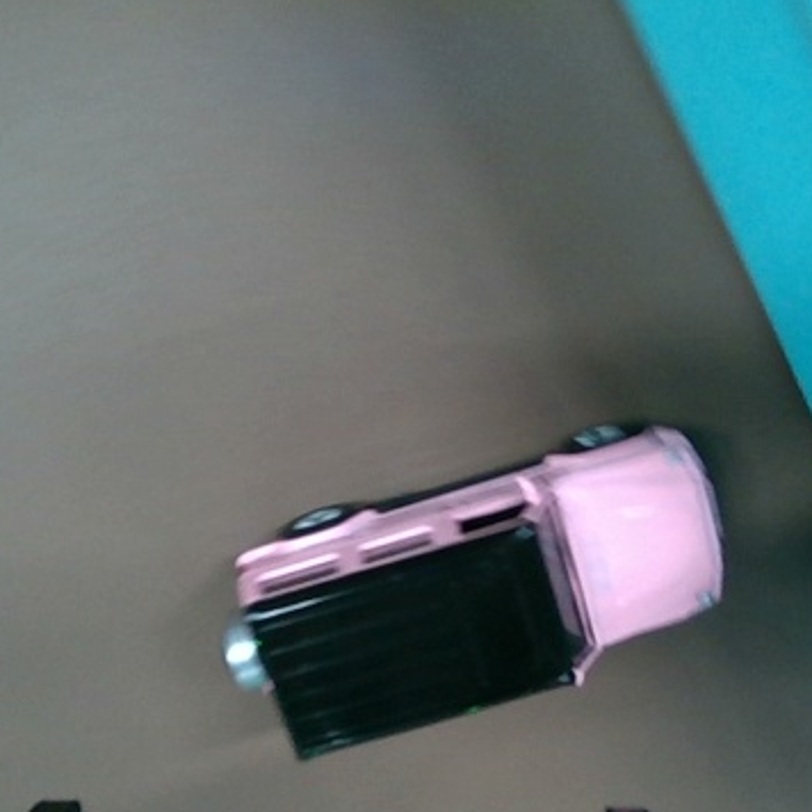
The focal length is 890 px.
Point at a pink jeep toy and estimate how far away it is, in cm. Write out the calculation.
Pixel: (411, 612)
Endpoints: (227, 660), (715, 517)
Span in the image = sqrt((715 - 227)^2 + (660 - 517)^2) = 509 px
Actual span: about 13.0 cm
Depth = focal length * actual span / span in the image = 890 * 13.0 / 509 = 22.7 cm
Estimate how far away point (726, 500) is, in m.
0.26
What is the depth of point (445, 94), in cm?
23.0
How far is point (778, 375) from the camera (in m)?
0.25
